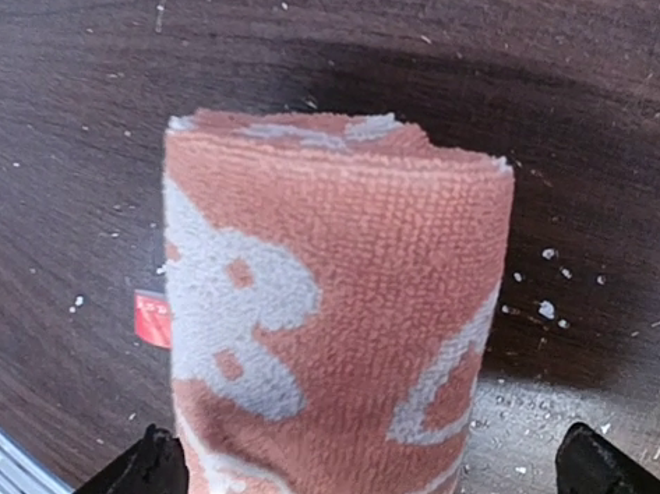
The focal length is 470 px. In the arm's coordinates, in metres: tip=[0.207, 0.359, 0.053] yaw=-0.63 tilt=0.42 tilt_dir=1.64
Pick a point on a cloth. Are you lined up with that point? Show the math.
Cloth: pixel (336, 243)
Where the gripper would land: (369, 459)
Offset right in the image ~ -0.001 m
Offset up in the image ~ 0.050 m
Image right, in the arm's axes = (cos(yaw), sin(yaw)) = (cos(-0.63), sin(-0.63)) = (0.808, -0.589)
Image up, in the arm's axes = (-sin(yaw), cos(yaw)) = (0.589, 0.808)
Move = offset right * image right + offset up * image up = -0.001 * (0.808, -0.589) + 0.050 * (0.589, 0.808) = (0.029, 0.041) m
Target = tip + move = (0.207, 0.359) + (0.029, 0.041) = (0.236, 0.400) m
Distance to move = sqrt(0.029**2 + 0.041**2) = 0.050 m
Lined up (within 0.02 m)? 0.050 >= 0.02, so no
